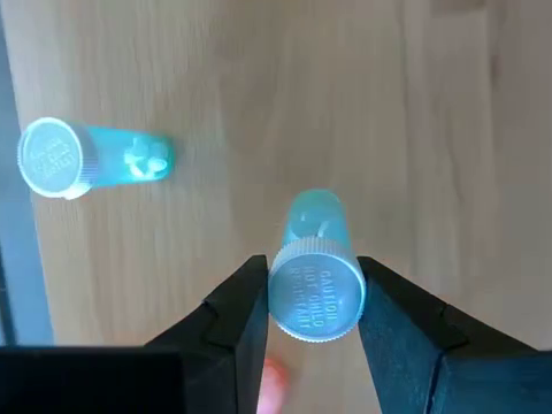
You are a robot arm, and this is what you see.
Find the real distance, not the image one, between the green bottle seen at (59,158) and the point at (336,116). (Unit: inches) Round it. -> The estimated distance from the point at (336,116) to the green bottle seen at (59,158) is 4 inches.
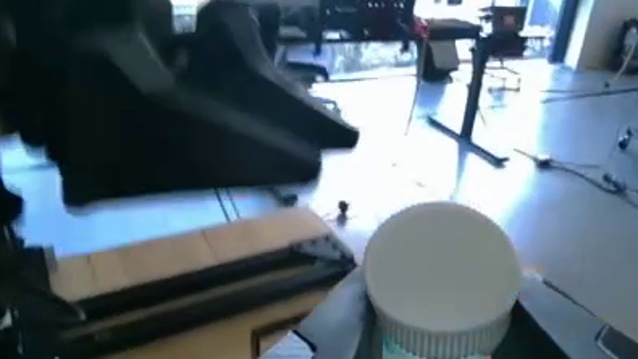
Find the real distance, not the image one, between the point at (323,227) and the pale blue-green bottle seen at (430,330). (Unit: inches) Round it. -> The estimated distance from the pale blue-green bottle seen at (430,330) to the point at (323,227) is 25 inches.
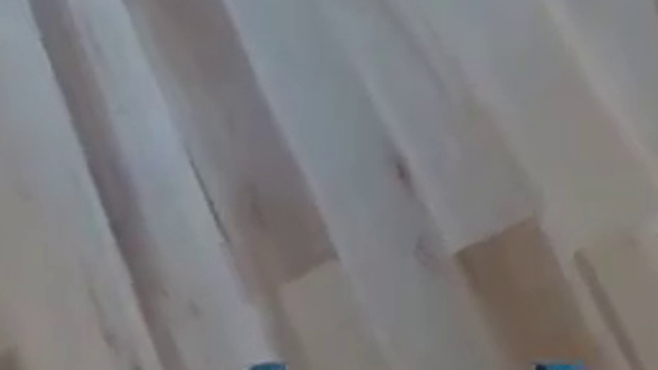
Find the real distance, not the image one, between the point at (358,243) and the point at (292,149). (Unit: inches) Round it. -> The estimated distance from the point at (292,149) to the point at (358,243) is 2 inches.
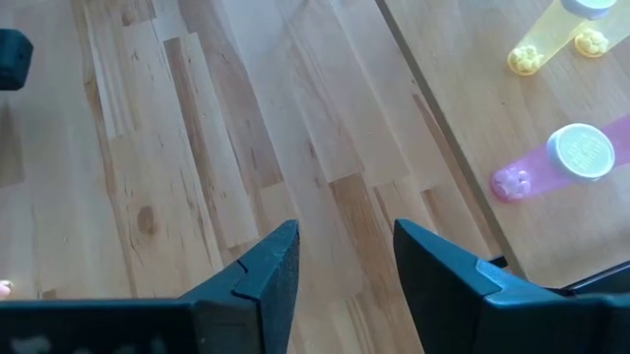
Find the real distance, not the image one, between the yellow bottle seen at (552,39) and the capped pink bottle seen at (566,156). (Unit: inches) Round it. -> The estimated distance from the capped pink bottle seen at (566,156) to the yellow bottle seen at (552,39) is 4 inches.
